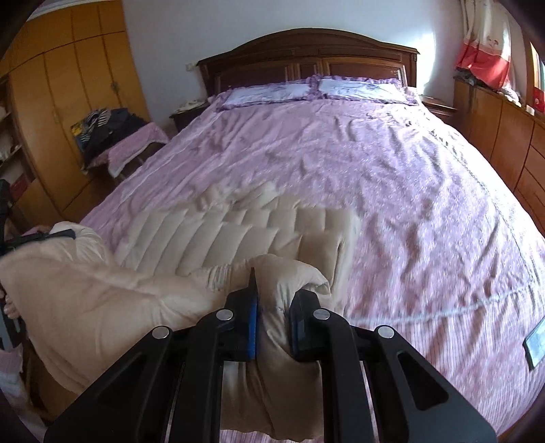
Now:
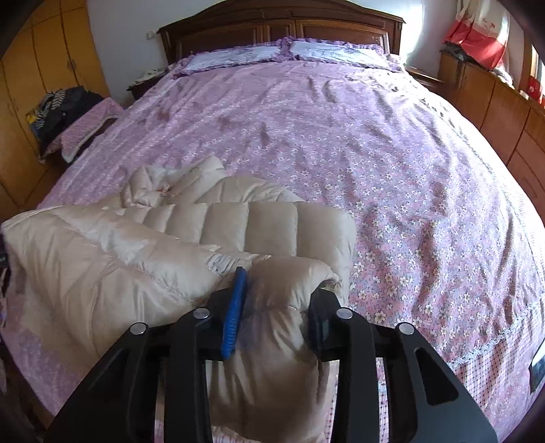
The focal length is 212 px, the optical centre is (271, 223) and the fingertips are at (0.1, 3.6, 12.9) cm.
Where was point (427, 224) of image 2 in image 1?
[414, 225]
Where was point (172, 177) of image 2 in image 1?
[238, 193]
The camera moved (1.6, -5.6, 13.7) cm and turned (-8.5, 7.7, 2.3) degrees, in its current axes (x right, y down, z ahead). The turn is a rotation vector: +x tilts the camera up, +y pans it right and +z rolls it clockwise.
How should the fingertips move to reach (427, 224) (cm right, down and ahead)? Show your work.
Same point in image 1: (414, 225)
Lens distortion: noticeable, but triangulation still works here
With the camera's turn undone = (414, 225) rotated by (8.5, -7.7, -2.3) degrees = (376, 190)
Parallax in x = 376 - 427 = -51 px
Pixels from centre = 376 - 271 = 105 px
Depth = (focal length * move right - pixels from centre * move ahead) / parallax = (212 * 1.6 - 105 * 13.7) / (-51) = (339.2 - 1438.5) / (-51) = -1099.3 / (-51) = 21.6 cm
Right of the camera: about 20.1 cm
Down from the camera: about 0.1 cm
From the fingertips = (right, down, depth) - fingertips = (20.1, 0.1, 21.6) - (0.1, 3.6, 12.9) = (20.0, -3.5, 8.7) cm
Would the fingertips close on that exact spot? no
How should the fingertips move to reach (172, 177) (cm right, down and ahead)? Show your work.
Same point in image 1: (238, 193)
Lens distortion: too large to triangulate
Depth by eye: about 29.3 cm
Right of the camera: about -15.1 cm
Down from the camera: about -7.2 cm
From the fingertips = (right, down, depth) - fingertips = (-15.1, -7.2, 29.3) - (0.1, 3.6, 12.9) = (-15.2, -10.8, 16.4) cm
Would the fingertips close on that exact spot? no
